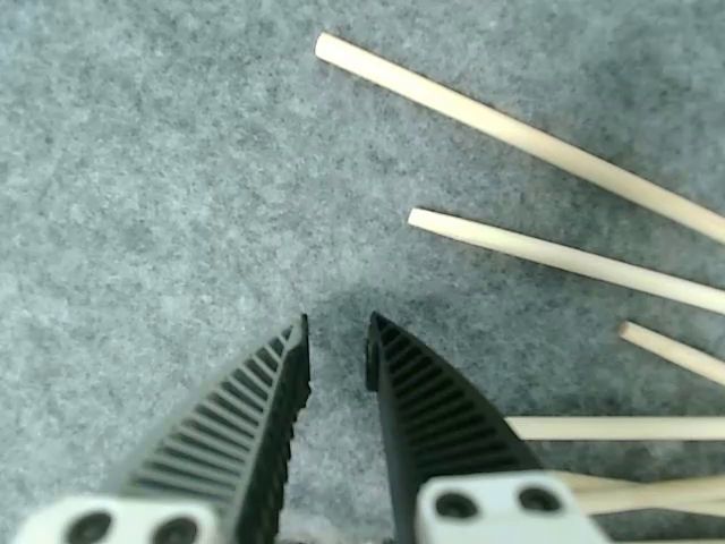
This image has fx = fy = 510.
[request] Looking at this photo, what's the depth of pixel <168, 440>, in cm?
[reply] I'd estimate 8.5 centimeters.
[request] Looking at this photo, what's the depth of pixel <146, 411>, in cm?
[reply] I'd estimate 12.7 centimeters.
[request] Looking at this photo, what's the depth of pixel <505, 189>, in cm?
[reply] I'd estimate 12.0 centimeters.
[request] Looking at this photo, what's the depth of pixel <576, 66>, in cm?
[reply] I'd estimate 11.5 centimeters.
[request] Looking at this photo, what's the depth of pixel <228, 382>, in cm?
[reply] I'd estimate 9.7 centimeters.
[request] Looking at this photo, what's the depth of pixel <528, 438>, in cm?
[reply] I'd estimate 12.5 centimeters.
